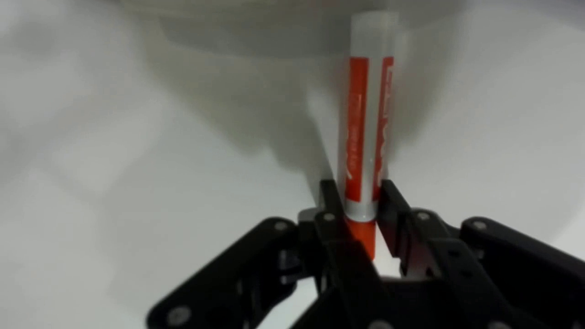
1. Tell me the distance from the viewpoint to the spot at pixel column 110, row 23. Give it in millimetres.
around 135 millimetres
2. Tell me the distance from the viewpoint to the marker near column 370, row 114. Give it in millimetres.
around 142 millimetres
3. Tell me the distance from the viewpoint to the spot at pixel column 231, row 173. Give it in millimetres.
around 164 millimetres
